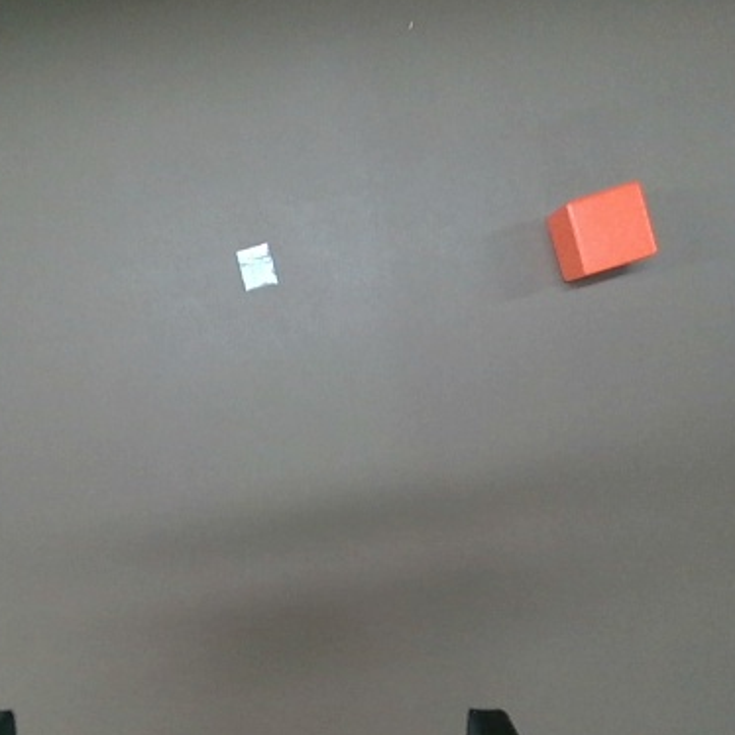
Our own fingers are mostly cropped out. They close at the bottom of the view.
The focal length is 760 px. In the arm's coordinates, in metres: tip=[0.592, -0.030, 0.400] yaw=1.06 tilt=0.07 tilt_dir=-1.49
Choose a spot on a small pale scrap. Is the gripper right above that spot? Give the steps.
Small pale scrap: pixel (256, 270)
Where the gripper would land: (311, 451)
Offset right in the image ≈ -0.038 m
Offset up in the image ≈ 0.133 m
Image right, in the arm's axes = (cos(yaw), sin(yaw)) = (cos(1.06), sin(1.06)) = (0.489, 0.872)
Image up, in the arm's axes = (-sin(yaw), cos(yaw)) = (-0.872, 0.489)
Move = offset right × image right + offset up × image up = -0.038 × (0.489, 0.872) + 0.133 × (-0.872, 0.489) = (-0.135, 0.032) m
Goal = tip + move = (0.592, -0.030) + (-0.135, 0.032) = (0.457, 0.002) m
Length of the move = √((-0.135)² + 0.032²) = 0.139 m
Lined up (within 0.02 m)? 0.139 ≥ 0.02, so no
